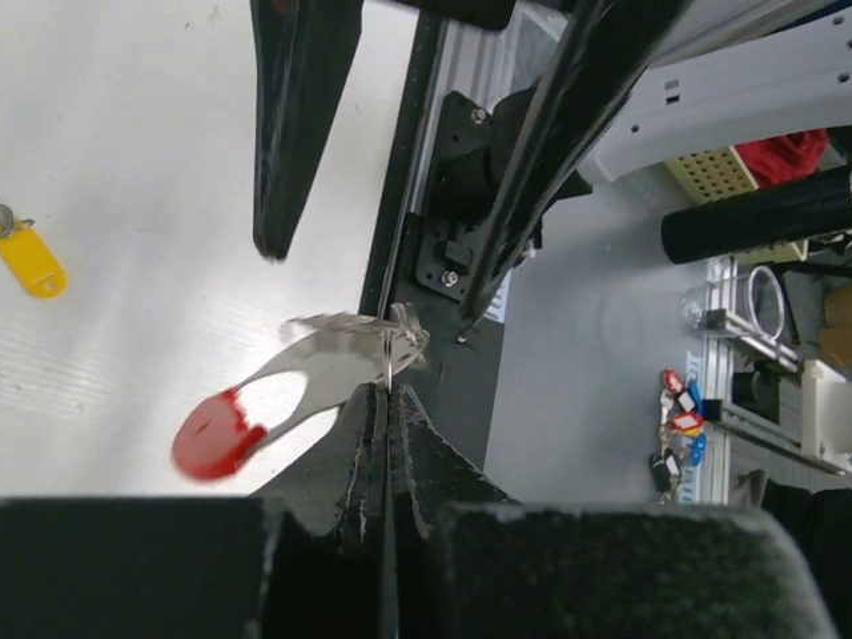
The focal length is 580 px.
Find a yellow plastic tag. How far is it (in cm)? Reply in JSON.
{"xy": [28, 258], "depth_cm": 33.2}
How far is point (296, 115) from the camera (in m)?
0.12
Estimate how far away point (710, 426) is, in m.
0.76
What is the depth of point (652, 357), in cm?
70.1
